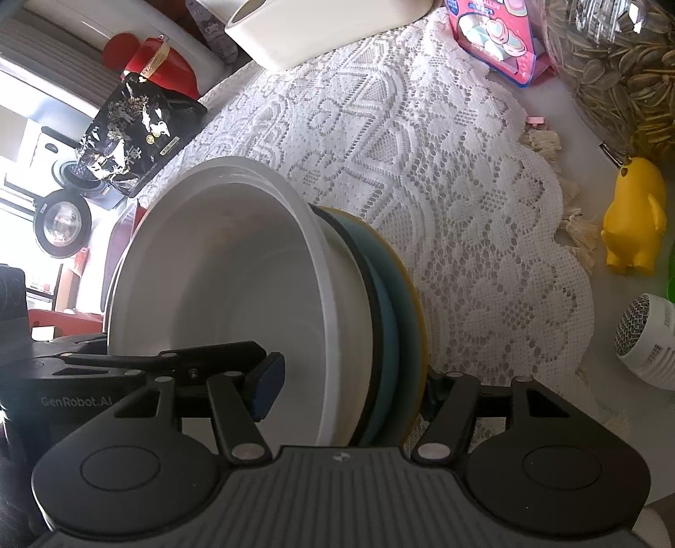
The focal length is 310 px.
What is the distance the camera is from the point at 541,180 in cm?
15.7

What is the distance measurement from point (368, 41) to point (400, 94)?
0.396 ft

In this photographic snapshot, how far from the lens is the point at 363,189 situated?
0.737 feet

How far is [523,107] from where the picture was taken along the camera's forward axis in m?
0.174

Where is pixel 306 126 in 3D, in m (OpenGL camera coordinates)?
(-0.035, 0.155, -0.279)

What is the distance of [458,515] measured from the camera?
37mm

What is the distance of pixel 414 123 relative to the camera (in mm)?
215

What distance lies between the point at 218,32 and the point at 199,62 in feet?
0.989

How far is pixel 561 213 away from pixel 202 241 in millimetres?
194

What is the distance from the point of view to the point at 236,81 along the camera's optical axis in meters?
0.404

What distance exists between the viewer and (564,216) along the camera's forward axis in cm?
14.6

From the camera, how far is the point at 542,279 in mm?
145

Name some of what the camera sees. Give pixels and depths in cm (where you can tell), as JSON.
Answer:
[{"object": "small white fan", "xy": [650, 342]}, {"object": "yellow toy", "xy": [633, 214]}, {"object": "white bowl", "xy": [227, 275], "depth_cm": 15.1}, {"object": "black box", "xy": [134, 127], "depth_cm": 37.0}]

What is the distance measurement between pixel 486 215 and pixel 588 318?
8.6 centimetres

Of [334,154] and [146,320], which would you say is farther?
[334,154]

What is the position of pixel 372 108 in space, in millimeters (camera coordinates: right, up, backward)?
(26, 154, -242)

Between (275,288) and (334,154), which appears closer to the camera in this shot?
(275,288)

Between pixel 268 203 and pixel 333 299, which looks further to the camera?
pixel 268 203
